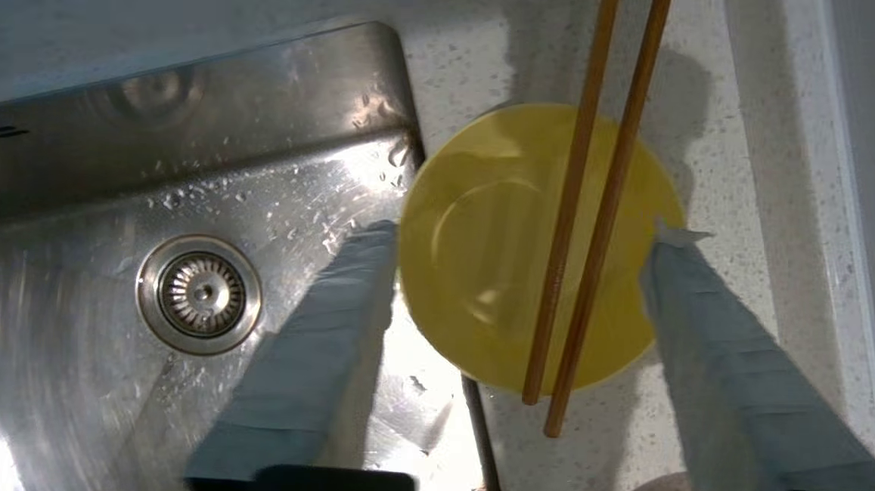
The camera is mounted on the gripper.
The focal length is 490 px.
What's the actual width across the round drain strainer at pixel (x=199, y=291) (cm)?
11.9 centimeters
